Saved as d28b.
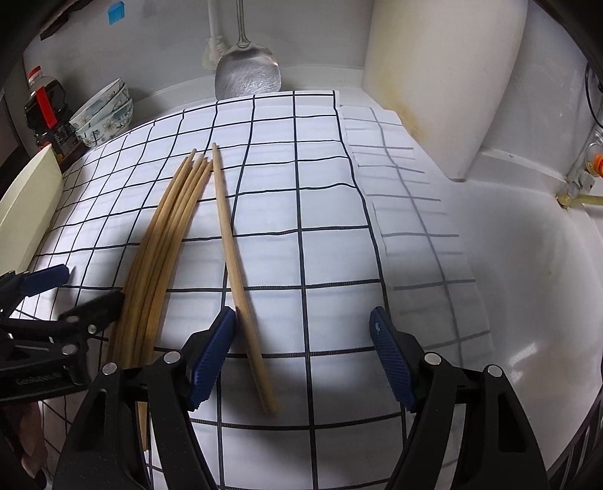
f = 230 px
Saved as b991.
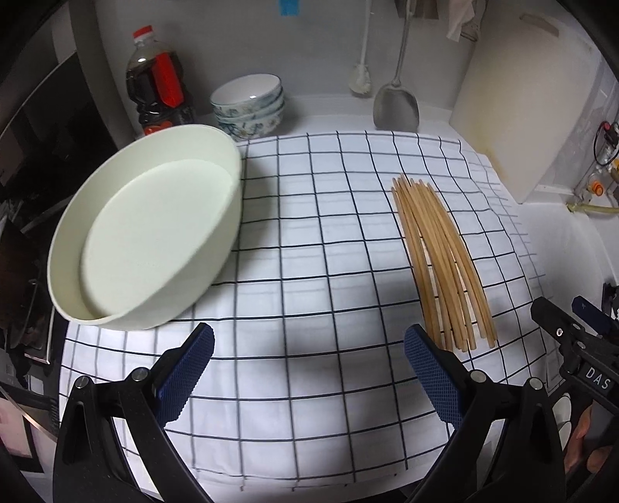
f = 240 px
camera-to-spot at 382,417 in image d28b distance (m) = 0.09
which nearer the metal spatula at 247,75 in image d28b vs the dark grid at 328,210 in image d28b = dark grid
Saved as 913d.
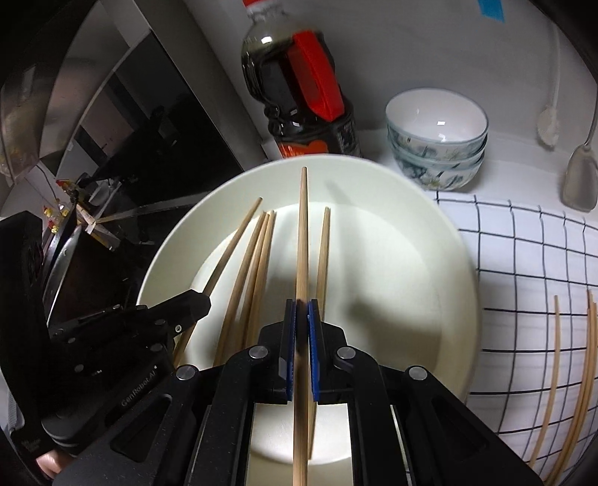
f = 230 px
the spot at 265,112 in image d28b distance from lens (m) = 0.22
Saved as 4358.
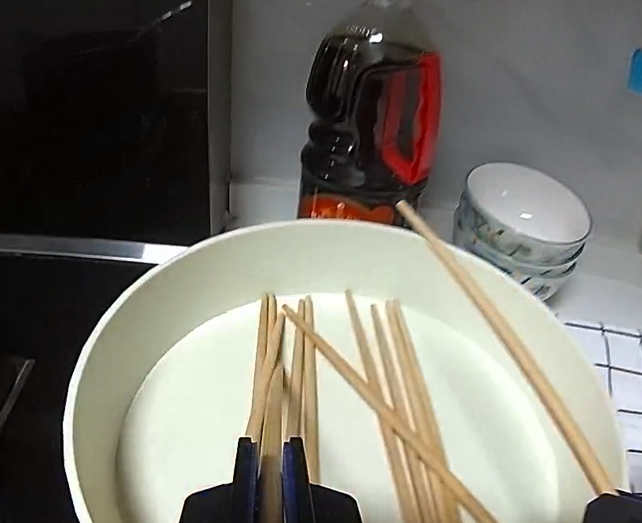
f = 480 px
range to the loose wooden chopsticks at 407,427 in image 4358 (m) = 0.27
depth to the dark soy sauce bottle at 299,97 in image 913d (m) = 0.19
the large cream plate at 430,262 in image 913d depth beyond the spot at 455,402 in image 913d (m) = 0.12
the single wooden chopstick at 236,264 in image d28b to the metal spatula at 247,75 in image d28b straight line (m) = 0.26
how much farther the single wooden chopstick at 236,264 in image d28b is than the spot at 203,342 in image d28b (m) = 0.05
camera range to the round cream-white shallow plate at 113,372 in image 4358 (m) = 0.24
